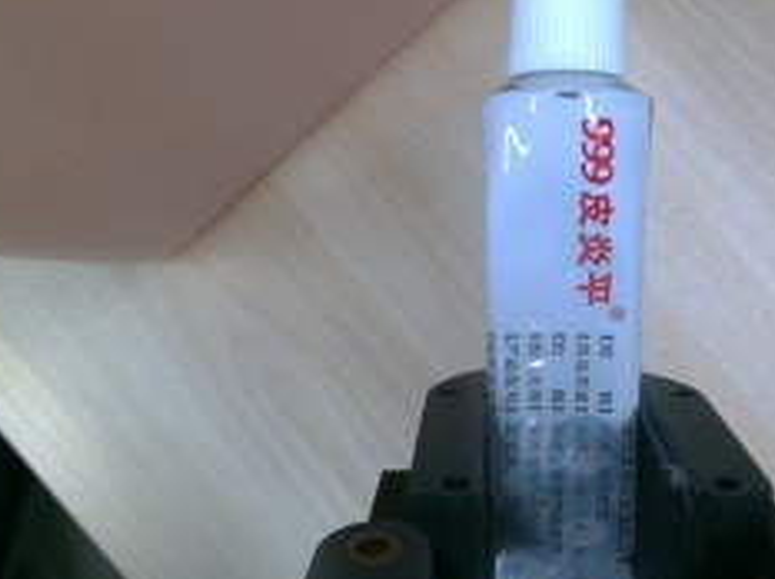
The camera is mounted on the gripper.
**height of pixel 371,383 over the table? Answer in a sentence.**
Its height is 0.0 cm.

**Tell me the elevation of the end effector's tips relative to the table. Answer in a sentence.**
I'd estimate 8.0 cm.

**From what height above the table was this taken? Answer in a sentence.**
It's 19.1 cm up.

